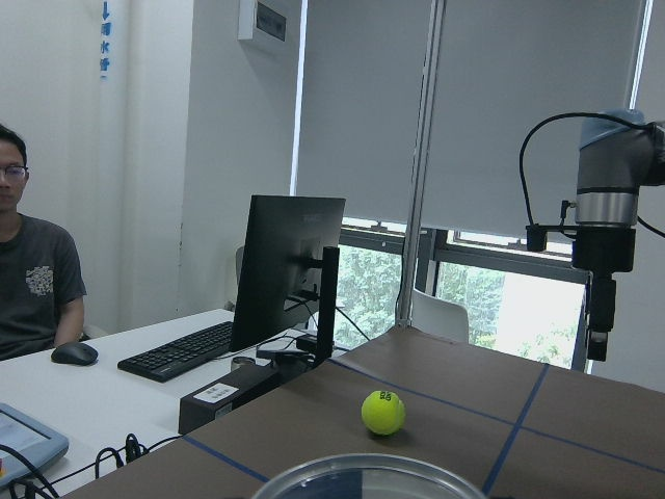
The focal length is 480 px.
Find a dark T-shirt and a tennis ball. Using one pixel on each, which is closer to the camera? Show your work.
Dark T-shirt: at (40, 265), depth ≈ 153.5 cm
Tennis ball: at (384, 413), depth ≈ 73.8 cm
Comparison: 73.8 < 153.5
Closer: tennis ball
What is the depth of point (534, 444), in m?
0.777
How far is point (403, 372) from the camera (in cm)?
102.1
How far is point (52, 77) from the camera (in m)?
2.241
